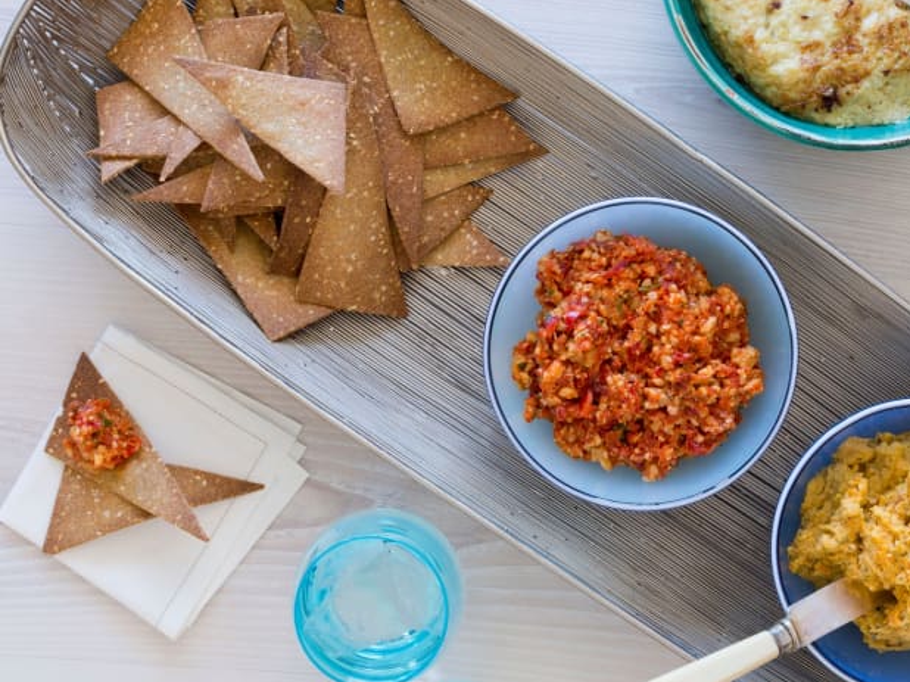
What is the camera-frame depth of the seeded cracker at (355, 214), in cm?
72.3
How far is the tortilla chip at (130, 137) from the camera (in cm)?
71.5
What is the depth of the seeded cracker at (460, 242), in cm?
74.2
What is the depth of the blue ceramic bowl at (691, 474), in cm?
70.7
